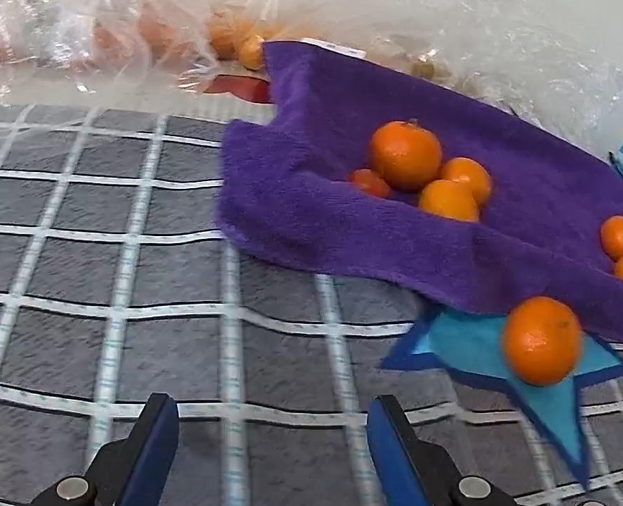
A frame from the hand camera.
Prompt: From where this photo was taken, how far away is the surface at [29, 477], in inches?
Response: 3.7in

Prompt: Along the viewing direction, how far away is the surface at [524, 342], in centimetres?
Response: 16.7cm

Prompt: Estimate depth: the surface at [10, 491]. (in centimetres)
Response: 8.7cm

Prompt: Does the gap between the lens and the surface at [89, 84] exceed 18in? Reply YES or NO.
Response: NO

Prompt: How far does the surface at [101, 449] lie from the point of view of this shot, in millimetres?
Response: 79mm

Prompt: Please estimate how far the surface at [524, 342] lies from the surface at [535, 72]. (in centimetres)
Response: 37.3cm

